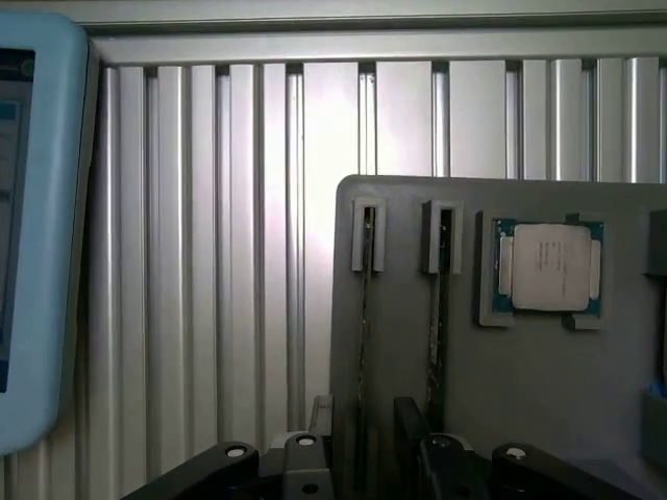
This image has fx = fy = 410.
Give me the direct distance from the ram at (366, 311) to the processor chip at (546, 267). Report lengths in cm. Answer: 9.1 cm
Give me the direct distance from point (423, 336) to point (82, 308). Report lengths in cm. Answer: 18.8 cm
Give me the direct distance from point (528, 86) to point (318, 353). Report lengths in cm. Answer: 18.4 cm
